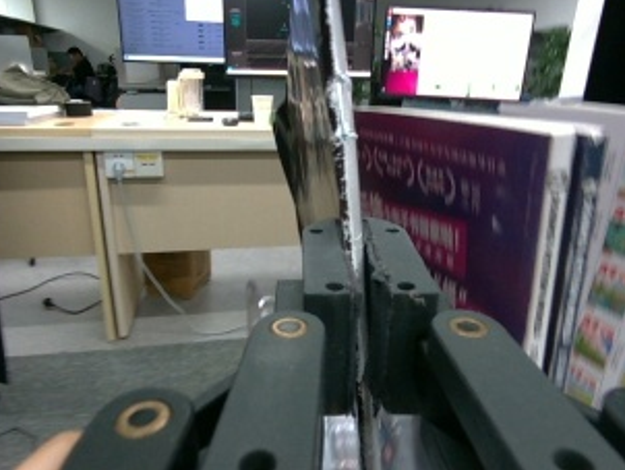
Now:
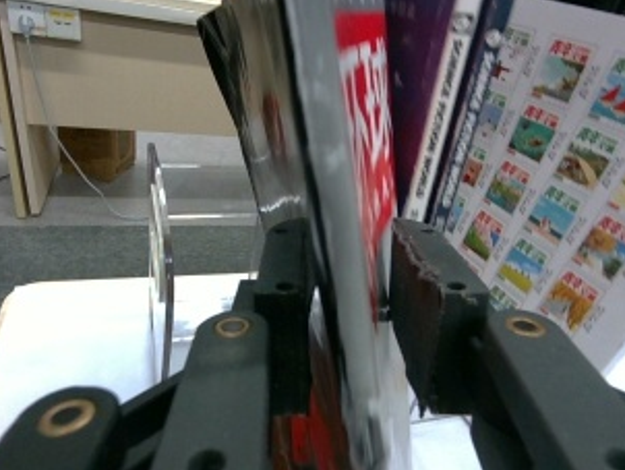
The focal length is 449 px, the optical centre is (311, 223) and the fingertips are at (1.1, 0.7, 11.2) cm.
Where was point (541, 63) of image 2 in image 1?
[621, 167]
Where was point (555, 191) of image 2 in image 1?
out of view
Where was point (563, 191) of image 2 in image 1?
out of view
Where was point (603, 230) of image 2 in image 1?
out of view
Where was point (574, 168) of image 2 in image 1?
out of view
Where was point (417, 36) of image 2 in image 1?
[511, 190]
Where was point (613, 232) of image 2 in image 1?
out of view
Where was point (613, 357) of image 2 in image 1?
out of view
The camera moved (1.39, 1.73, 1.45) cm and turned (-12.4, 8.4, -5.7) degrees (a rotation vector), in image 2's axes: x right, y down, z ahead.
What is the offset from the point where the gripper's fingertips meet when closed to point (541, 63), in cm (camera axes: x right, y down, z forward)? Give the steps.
Match in image 1: (621, 167)
Lens distortion: small
With the camera's turn undone = (621, 167) rotated by (12.4, -8.4, 5.7) degrees = (551, 101)
Disparity in y = 101 − 63 = 38 px
Pixels from centre = 101 − 223 = -122 px
Depth = (focal length × move down − pixels from centre × move ahead) ÷ disparity = (449 × 1.73 − (-122) × 1.45) ÷ 38 = (776.77 − (-176.9)) ÷ 38 = 953.67 ÷ 38 = 25.1 cm
Right of the camera ≈ 13.0 cm
Down from the camera ≈ -9.1 cm
From the fingertips = (right, down, depth) − fingertips = (13.0, -9.1, 25.1) − (1.1, 0.7, 11.2) = (11.9, -9.8, 13.9) cm
Between the fingers? no
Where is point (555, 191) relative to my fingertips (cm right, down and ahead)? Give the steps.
Match in image 1: out of view, so can't triangulate
Depth by eye ≈ 25.4 cm
Right of the camera = (x − centre x) × depth ÷ focal length = (555 − 311) × 25.4 ÷ 449 = 13.8 cm
Down from the camera = (y − centre y) × depth ÷ focal length = (191 − 223) × 25.4 ÷ 449 = -1.8 cm
From the fingertips = (right, down, depth) − fingertips = (13.8, -1.8, 25.4) − (1.1, 0.7, 11.2) = (12.7, -2.5, 14.2) cm
Between the fingers? no
